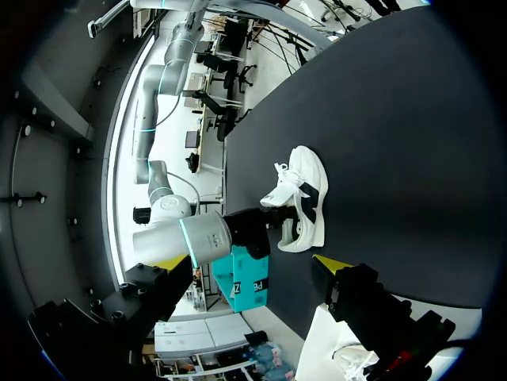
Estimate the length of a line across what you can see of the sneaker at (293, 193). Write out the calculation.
Physical span ≈ 28.5 cm
Opposite edges: (290, 252), (297, 147)
Apparent span = √((297 − 290)² + (252 − 147)²) = 105 px
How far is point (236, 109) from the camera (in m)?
3.119
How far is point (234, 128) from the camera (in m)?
1.078
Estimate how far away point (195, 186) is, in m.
3.253
